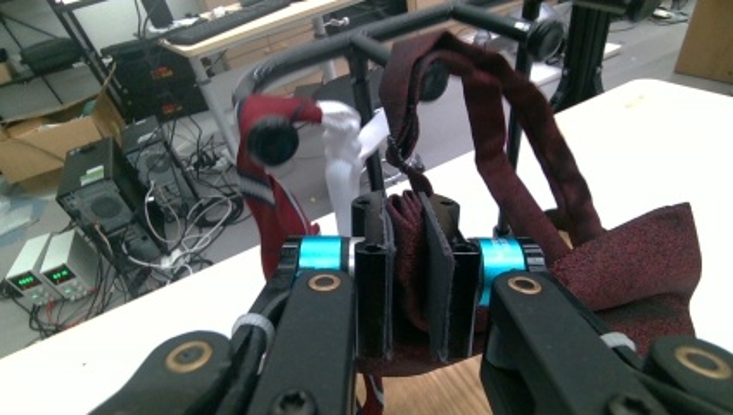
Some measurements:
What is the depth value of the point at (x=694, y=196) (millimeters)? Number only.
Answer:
303
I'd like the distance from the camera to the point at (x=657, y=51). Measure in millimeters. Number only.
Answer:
2015
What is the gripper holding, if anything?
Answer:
The gripper is holding a dark red piece of fabric that looks like a tie.
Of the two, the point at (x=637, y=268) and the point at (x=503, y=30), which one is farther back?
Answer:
point at (x=503, y=30)
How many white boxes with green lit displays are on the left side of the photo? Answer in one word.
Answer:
Two
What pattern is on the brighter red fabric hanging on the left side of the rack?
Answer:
Grey and dark stripes
